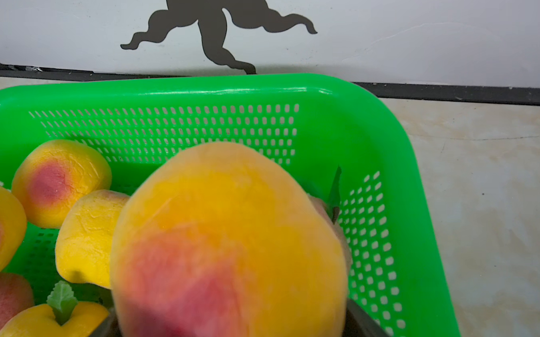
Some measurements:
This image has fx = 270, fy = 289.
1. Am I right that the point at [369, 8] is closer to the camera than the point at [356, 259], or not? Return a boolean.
False
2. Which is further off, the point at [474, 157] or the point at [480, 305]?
point at [474, 157]
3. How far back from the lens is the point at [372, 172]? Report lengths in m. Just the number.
0.190
